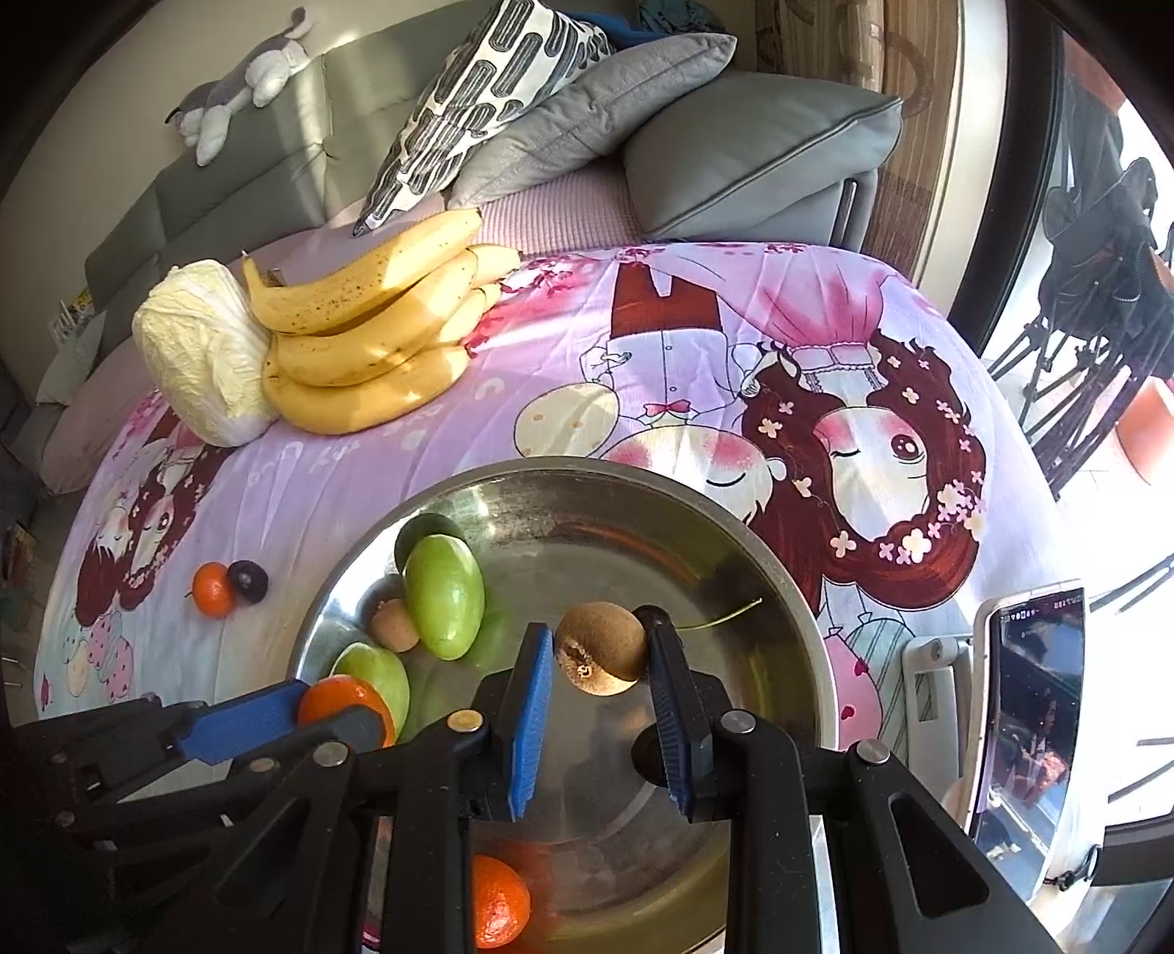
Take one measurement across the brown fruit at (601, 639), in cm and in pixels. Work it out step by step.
Real span ~ 2.6 cm
Opposite edges: (601, 602), (601, 695)
Span in the image = 695 - 602 = 93 px
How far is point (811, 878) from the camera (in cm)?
4.0
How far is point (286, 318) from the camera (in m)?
0.234
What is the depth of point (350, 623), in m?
0.196
